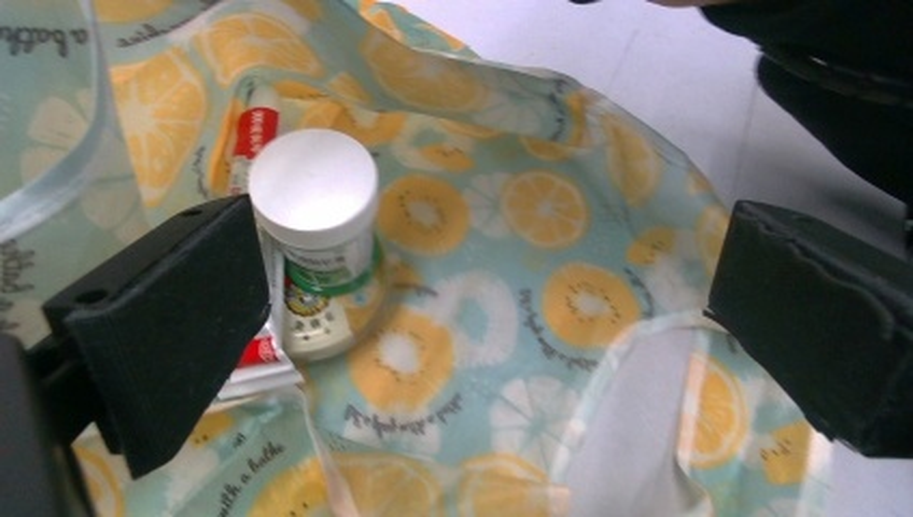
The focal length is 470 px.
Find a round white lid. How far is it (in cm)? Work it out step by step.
Position in the image: (313, 188)
Edge pixels: (250, 189), (375, 189)
Apparent size = 375 - 250 = 125 px
Actual size ~ 4.0 cm
Depth = focal length * actual size / apparent size = 470 * 4.0 / 125 = 15.0 cm
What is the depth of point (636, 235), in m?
0.245
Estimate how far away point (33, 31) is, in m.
0.109
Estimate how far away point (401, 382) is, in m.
0.198
